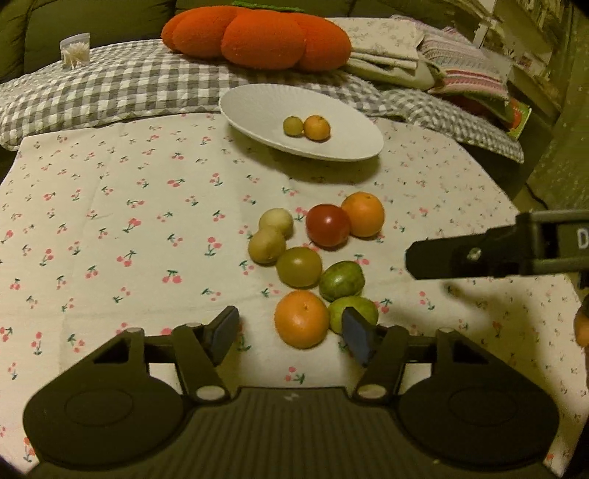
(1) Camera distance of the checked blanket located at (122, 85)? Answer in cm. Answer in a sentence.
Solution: The checked blanket located at (122, 85) has a depth from the camera of 28.9 centimeters.
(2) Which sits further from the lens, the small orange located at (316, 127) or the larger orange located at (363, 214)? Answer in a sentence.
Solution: Of the pair the larger orange located at (363, 214) and the small orange located at (316, 127), the one farther out is the small orange.
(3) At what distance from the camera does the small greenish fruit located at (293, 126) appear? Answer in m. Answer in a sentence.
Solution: In this image, the depth of the small greenish fruit located at (293, 126) is roughly 0.320 meters.
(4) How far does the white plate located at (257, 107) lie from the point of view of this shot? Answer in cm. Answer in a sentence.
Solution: From the lens, the white plate located at (257, 107) is about 33.2 centimeters away.
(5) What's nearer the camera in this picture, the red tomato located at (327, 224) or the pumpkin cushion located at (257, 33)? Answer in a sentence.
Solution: Comparing how far the red tomato located at (327, 224) and the pumpkin cushion located at (257, 33) are from the camera, the nearer is the red tomato.
